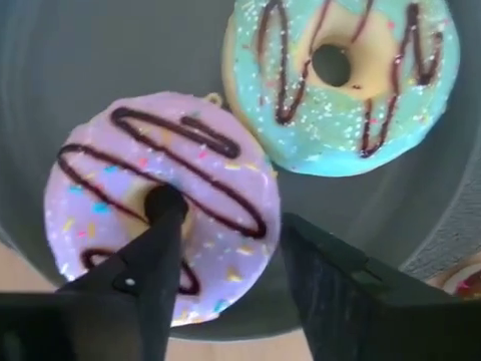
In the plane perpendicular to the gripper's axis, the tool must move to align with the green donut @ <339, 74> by forty-three millimetres right and fifty millimetres up.
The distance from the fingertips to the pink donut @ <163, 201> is twenty-nine millimetres.
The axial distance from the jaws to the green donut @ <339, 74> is thirty-nine millimetres.
